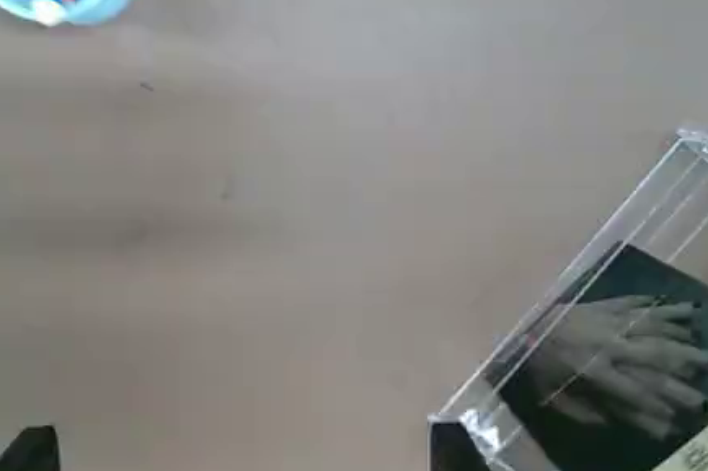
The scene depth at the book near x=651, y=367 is 42.6 cm.
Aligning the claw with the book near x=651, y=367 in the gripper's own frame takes 25.6 cm right and 8.6 cm down.
